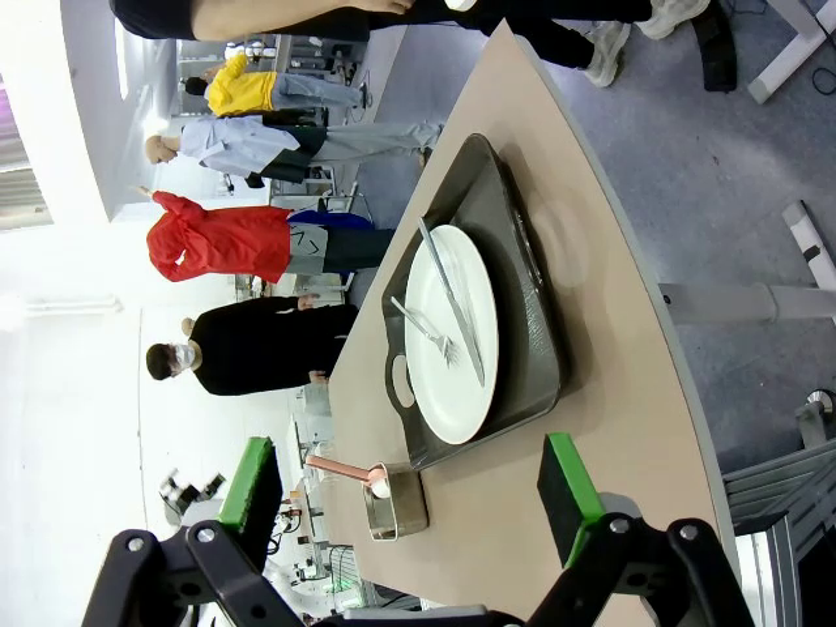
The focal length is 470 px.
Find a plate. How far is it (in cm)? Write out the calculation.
Location: (453, 404)
Opposite edges: (451, 226), (451, 443)
Apparent size = 443 - 226 = 217 px
Actual size ≈ 25.2 cm
Distance from the camera = focal length · actual size / apparent size = 470 · 25.2 / 217 = 54.6 cm
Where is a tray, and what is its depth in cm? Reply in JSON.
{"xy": [477, 201], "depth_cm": 50.5}
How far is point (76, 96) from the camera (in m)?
2.642
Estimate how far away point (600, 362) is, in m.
0.348
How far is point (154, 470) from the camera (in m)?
3.720
